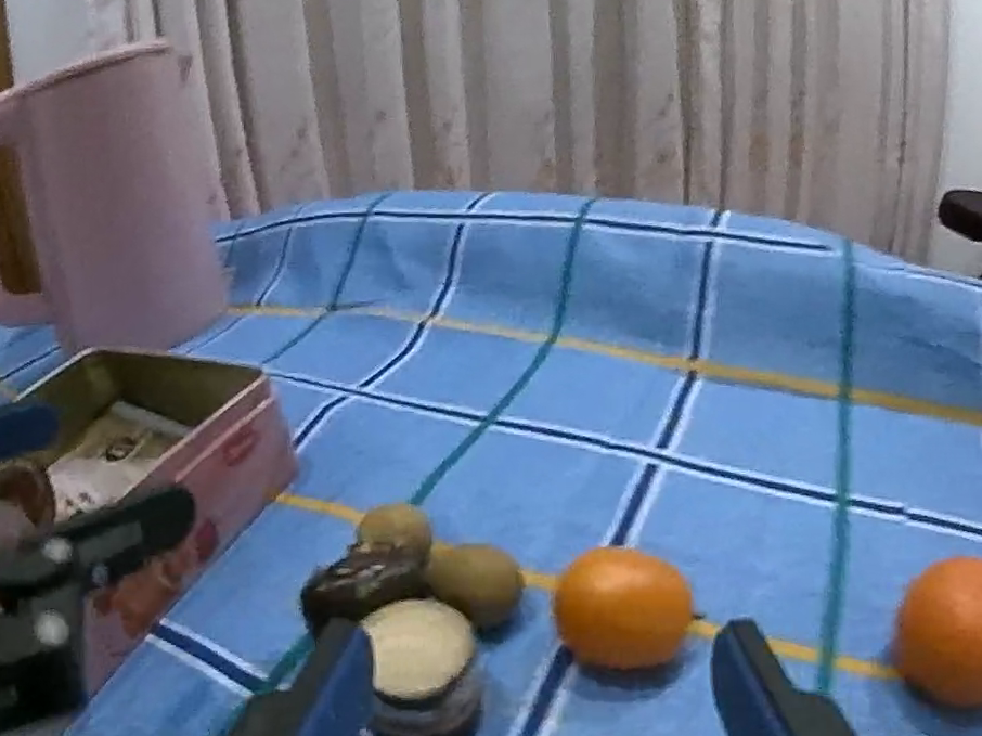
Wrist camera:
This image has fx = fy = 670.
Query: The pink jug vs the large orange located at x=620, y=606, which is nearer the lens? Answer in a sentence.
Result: It looks like the large orange is nearer.
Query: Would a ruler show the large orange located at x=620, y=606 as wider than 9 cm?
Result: no
